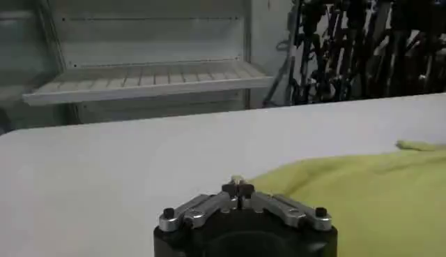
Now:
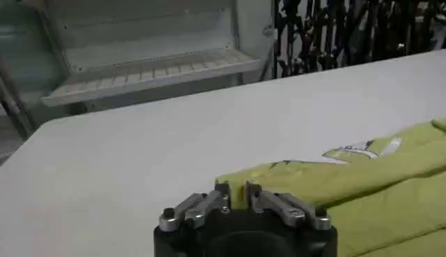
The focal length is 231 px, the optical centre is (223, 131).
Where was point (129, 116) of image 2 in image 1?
[115, 136]
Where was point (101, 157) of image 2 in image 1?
[61, 199]
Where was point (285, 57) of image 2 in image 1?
[298, 76]
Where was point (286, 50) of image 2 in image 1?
[300, 69]
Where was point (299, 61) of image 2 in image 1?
[313, 82]
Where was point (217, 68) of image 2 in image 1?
[225, 81]
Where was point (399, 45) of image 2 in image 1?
[421, 76]
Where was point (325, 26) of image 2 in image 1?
[343, 48]
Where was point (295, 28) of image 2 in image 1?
[312, 47]
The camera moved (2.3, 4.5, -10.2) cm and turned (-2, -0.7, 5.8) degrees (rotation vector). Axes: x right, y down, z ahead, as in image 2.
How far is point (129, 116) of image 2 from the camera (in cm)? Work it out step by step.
Same point in image 1: (115, 136)
Lens distortion: small
Corrected for the turn = (115, 136) rotated by (2, 0.7, -5.8) degrees = (119, 139)
Parallax in y = 139 − 116 = 23 px
Pixels from centre = 139 − 131 = 8 px
Depth = (focal length × move down − pixels from centre × move ahead) ÷ parallax = (231 × 4.5 − 8 × (-10.2)) ÷ 23 = (1039.5 − (-81.6)) ÷ 23 = 1121.1 ÷ 23 = 48.7 cm
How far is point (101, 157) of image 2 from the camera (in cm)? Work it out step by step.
Same point in image 1: (61, 199)
Lens distortion: small
Corrected for the turn = (61, 199) rotated by (2, 0.7, -5.8) degrees = (74, 205)
Parallax in y = 205 − 157 = 48 px
Pixels from centre = 205 − 131 = 74 px
Depth = (focal length × move down − pixels from centre × move ahead) ÷ parallax = (231 × 4.5 − 74 × (-10.2)) ÷ 48 = (1039.5 − (-754.8)) ÷ 48 = 1794.3 ÷ 48 = 37.4 cm
